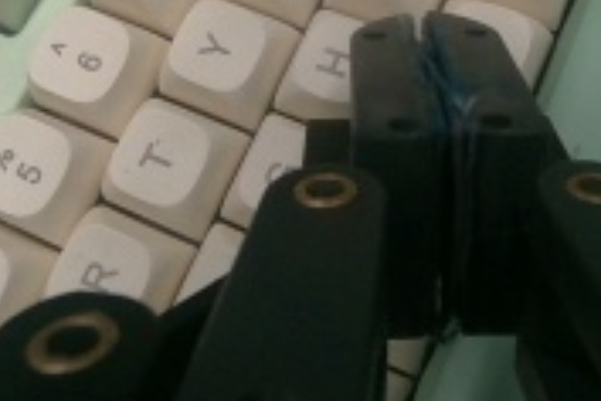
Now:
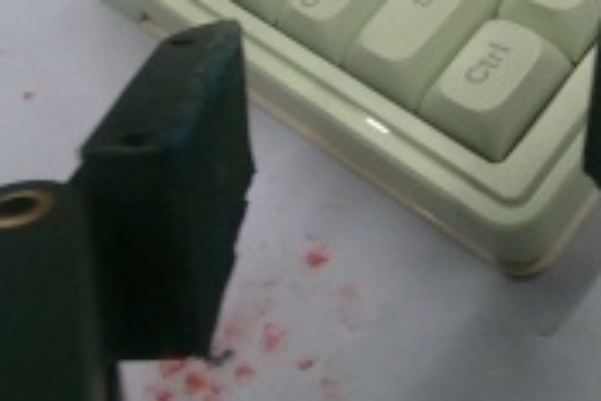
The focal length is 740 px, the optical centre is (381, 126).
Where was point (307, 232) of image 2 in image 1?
out of view
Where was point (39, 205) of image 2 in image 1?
on the gripper
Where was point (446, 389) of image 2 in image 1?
out of view
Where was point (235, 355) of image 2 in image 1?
out of view
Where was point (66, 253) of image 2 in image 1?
on the gripper
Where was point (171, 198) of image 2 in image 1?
on the gripper
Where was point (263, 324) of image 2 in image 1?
out of view
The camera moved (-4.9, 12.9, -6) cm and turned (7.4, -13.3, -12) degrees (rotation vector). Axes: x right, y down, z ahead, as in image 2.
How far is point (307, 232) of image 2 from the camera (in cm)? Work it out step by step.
Same point in image 1: out of view, so can't triangulate
Depth by eye ≈ 15.4 cm
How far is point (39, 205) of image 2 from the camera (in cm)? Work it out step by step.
Same point in image 1: it moves with the camera, so can't triangulate
Depth by eye ≈ 7.6 cm
